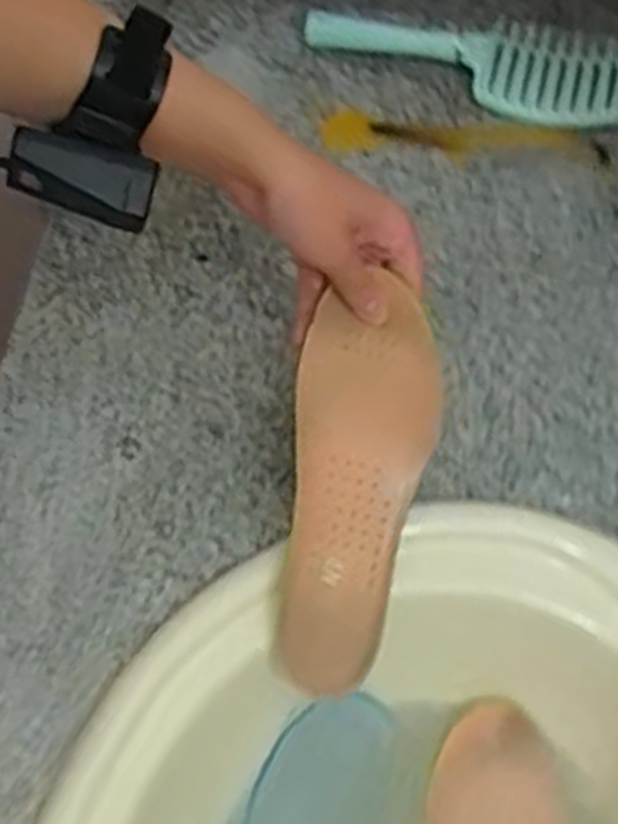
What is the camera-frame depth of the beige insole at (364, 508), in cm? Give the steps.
Edges: (378, 271), (345, 689)
True span parallel to the image plane ≈ 23.2 cm
Span in pixels = √((378 − 345)² + (689 − 271)²) = 419 px
Focal length ≈ 1070 px
Distance = focal length × true span / span in pixels = 1070 × 23.2 / 419 = 59.2 cm
